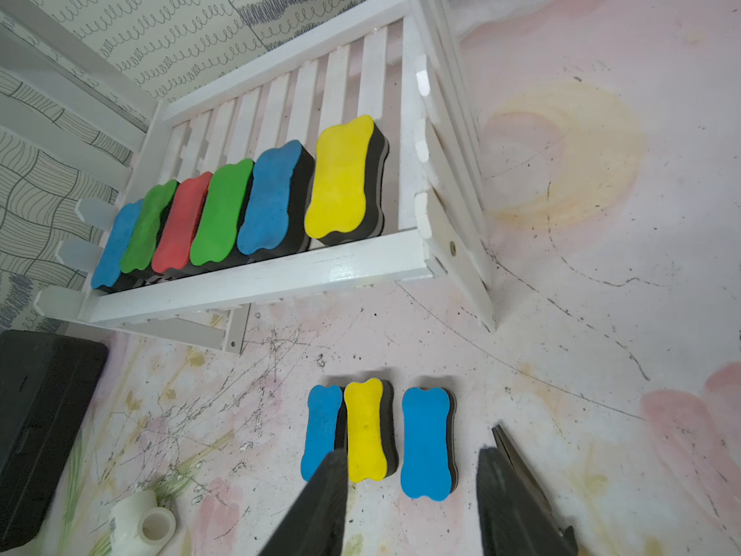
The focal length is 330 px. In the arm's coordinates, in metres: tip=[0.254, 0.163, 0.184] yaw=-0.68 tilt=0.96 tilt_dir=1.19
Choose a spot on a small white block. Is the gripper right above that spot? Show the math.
Small white block: at (140, 530)
Where the gripper would land: (500, 454)
Error right in the image ≈ -0.325 m
Error up in the image ≈ -0.065 m
Image right, in the arm's axes = (cos(yaw), sin(yaw)) = (cos(-0.68), sin(-0.68)) = (0.778, -0.629)
Image up, in the arm's axes = (-sin(yaw), cos(yaw)) = (0.629, 0.778)
Move = error right × image right + error up × image up = -0.325 × (0.778, -0.629) + (-0.065) × (0.629, 0.778) = (-0.294, 0.154) m
New position = tip + move = (0.254, 0.163) + (-0.294, 0.154) = (-0.040, 0.317) m
Length of the move = √((-0.294)² + 0.154²) = 0.332 m
Lined up (within 0.02 m)? 0.332 ≥ 0.02, so no
